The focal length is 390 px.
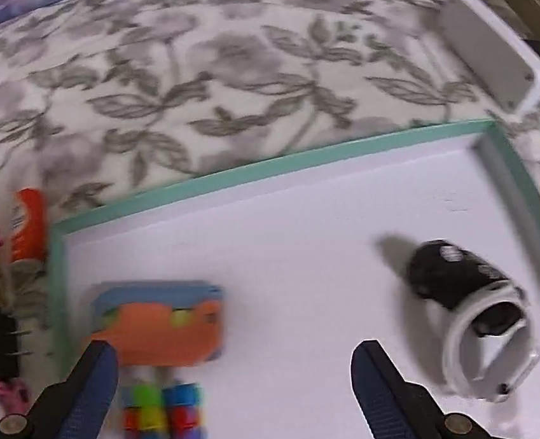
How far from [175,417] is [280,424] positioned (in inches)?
2.20

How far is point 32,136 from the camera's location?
258mm

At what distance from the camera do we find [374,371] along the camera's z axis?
0.096 m

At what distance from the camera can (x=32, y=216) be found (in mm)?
211

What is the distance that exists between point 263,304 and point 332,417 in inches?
2.79

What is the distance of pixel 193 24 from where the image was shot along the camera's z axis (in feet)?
1.017

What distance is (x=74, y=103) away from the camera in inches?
10.77

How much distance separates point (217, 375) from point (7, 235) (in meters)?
0.172

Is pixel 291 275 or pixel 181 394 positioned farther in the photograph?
pixel 291 275

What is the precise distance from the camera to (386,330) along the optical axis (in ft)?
0.656

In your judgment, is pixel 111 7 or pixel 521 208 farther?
pixel 111 7

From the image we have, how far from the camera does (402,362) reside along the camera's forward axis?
0.630ft

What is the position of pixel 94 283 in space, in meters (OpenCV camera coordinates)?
(-0.101, 0.036, 0.208)

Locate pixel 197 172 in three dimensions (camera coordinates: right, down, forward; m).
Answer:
(-0.046, -0.030, 0.245)

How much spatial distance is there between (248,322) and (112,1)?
0.346m

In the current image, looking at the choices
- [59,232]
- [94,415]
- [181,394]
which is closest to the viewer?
[94,415]

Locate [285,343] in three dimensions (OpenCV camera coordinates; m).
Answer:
(0.009, 0.064, 0.197)

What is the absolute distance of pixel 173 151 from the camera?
25.1cm

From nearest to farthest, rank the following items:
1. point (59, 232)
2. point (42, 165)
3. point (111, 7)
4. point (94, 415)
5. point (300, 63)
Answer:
1. point (94, 415)
2. point (59, 232)
3. point (42, 165)
4. point (300, 63)
5. point (111, 7)

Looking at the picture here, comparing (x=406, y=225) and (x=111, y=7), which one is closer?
(x=406, y=225)

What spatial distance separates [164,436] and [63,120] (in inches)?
9.39

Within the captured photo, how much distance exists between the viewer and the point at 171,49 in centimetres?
29.6

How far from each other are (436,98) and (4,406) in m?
0.370
